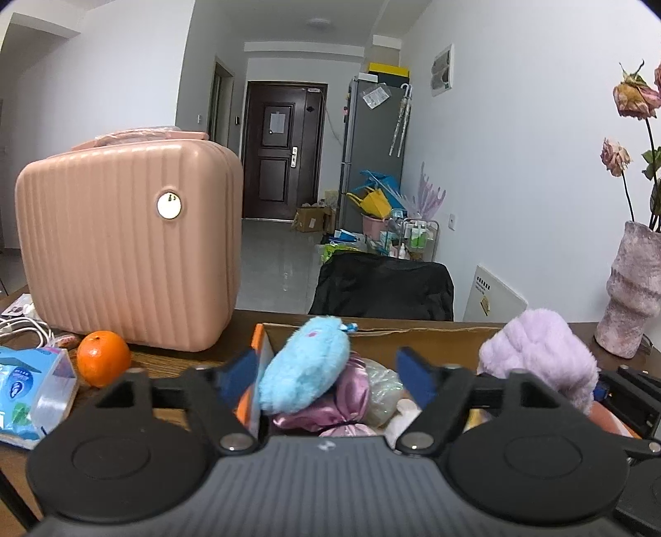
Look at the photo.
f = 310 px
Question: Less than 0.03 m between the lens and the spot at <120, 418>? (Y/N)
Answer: N

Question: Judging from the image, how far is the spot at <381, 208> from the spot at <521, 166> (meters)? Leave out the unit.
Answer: 1.448

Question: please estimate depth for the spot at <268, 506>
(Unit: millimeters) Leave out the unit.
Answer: 40

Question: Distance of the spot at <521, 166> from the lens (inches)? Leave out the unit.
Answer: 40.4

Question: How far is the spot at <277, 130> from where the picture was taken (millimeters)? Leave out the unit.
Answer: 4136

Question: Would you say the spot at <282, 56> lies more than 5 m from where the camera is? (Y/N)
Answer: N

